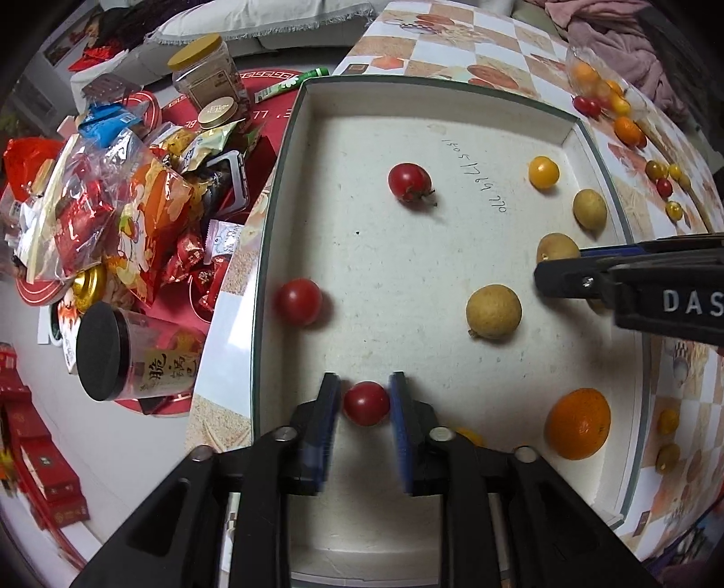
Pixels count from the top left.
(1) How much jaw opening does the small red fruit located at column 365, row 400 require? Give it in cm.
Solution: The small red fruit located at column 365, row 400: about 2.0cm.
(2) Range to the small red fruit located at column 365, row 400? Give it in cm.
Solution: The depth is 11.3cm.
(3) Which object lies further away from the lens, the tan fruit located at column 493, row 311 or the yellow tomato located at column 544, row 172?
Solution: Looks like the yellow tomato.
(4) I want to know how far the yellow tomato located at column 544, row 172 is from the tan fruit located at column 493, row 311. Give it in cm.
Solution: I'd say 10.9cm.
